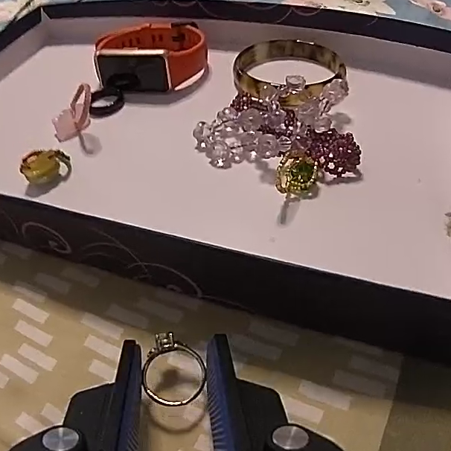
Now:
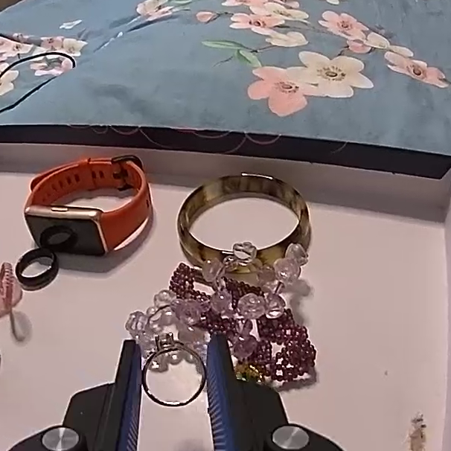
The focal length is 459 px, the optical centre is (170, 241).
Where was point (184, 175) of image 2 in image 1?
[234, 42]
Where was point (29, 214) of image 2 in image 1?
[100, 56]
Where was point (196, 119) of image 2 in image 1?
hidden
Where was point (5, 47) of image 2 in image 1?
out of view
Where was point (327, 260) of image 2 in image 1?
[362, 103]
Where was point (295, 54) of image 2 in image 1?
out of view
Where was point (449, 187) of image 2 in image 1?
out of view
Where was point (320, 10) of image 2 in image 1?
out of view
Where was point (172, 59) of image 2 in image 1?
out of view
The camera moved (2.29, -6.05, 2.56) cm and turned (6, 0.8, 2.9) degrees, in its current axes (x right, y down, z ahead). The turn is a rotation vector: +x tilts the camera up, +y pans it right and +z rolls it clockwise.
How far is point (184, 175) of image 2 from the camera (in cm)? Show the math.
In image 1: (234, 42)
Lens distortion: too large to triangulate
Depth by eye ≈ 24.5 cm
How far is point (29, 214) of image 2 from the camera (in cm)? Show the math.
In image 1: (100, 56)
Lens distortion: too large to triangulate
Depth by eye ≈ 21.4 cm
